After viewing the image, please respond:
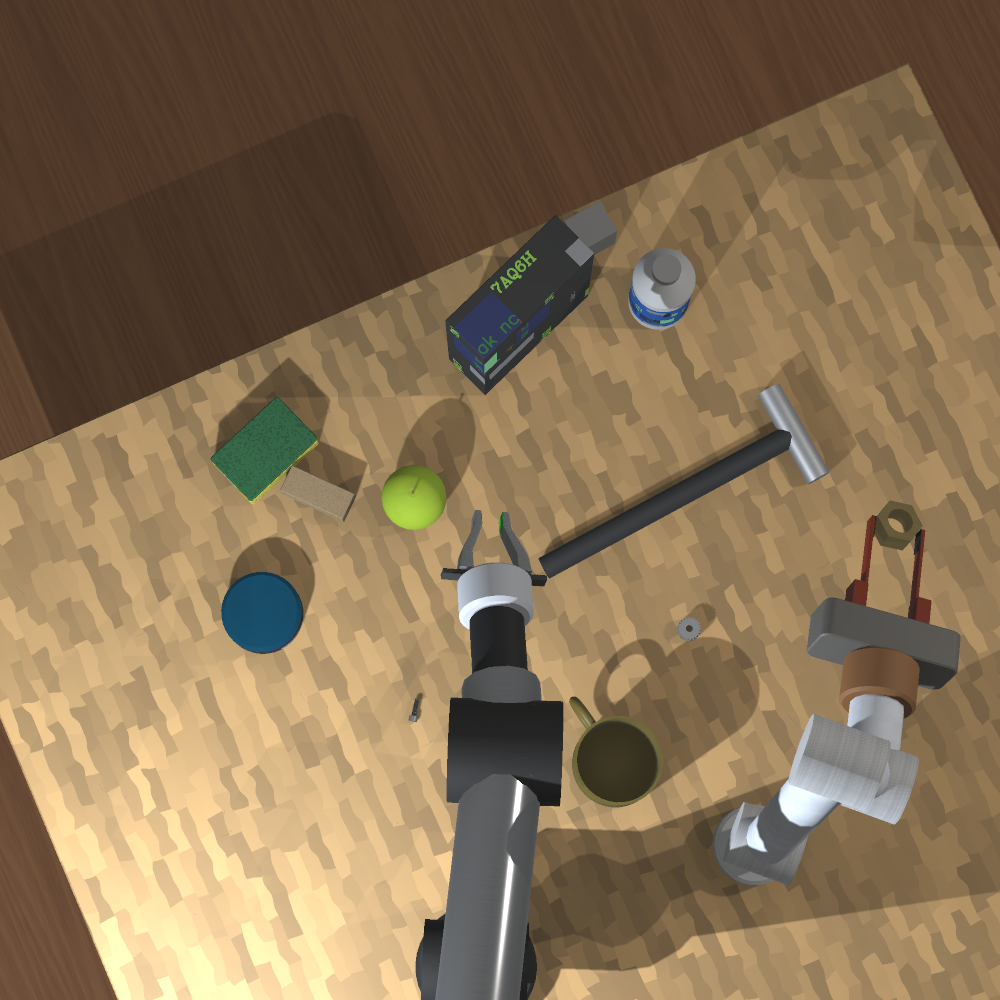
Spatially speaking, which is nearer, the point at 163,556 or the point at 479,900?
the point at 479,900

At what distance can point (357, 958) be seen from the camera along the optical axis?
2.588 m

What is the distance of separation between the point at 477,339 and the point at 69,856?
698 mm

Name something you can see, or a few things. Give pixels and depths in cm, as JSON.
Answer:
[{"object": "block", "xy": [593, 227], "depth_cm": 265.1}, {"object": "can", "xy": [262, 612], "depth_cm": 260.7}]

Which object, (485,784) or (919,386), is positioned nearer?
(485,784)

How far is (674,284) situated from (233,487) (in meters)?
0.522

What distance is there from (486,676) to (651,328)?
1.855 feet

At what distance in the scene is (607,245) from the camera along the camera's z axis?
269.2cm

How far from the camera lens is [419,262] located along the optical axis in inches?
139.82

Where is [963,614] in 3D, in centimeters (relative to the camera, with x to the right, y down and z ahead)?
(49.6, 12.2, 264.2)

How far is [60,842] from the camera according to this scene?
260.6 centimetres

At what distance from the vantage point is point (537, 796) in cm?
224.3

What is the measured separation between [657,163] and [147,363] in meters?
0.789

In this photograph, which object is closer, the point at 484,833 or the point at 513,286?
the point at 484,833

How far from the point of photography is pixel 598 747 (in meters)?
2.617

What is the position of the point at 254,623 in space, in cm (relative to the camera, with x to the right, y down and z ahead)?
(-25.9, 13.0, 260.6)

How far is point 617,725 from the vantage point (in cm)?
262.0

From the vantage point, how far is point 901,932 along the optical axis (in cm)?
259.2
